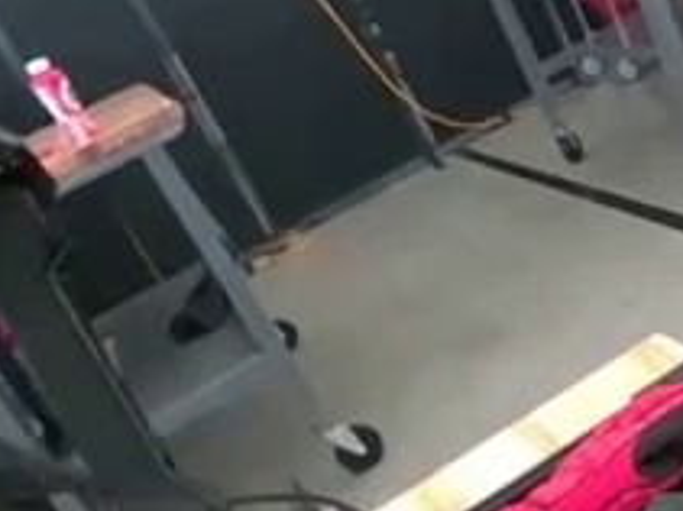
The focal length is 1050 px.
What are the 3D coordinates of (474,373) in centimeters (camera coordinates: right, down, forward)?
(38.1, 33.5, 297.1)

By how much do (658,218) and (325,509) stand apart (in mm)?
2679

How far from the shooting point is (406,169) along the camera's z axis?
5.21 m

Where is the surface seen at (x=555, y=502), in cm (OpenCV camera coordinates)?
(13.4, 15.6, 64.3)

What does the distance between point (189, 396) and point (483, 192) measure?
2.03 metres

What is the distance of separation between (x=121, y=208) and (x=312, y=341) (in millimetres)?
1007

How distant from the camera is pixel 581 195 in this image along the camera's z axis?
386.9cm

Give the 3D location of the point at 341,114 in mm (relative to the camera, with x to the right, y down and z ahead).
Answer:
(31, -651, 5109)

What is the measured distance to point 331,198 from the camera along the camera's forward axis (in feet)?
16.95

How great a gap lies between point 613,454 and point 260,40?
14.670ft

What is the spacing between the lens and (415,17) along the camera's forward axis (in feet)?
16.72

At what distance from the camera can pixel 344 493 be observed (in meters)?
2.72

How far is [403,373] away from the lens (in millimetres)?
3234

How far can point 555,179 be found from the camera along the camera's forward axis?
13.693ft

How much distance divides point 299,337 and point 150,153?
151.0 cm

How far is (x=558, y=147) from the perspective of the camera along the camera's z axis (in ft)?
14.67

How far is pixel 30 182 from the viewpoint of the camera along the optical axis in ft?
2.34
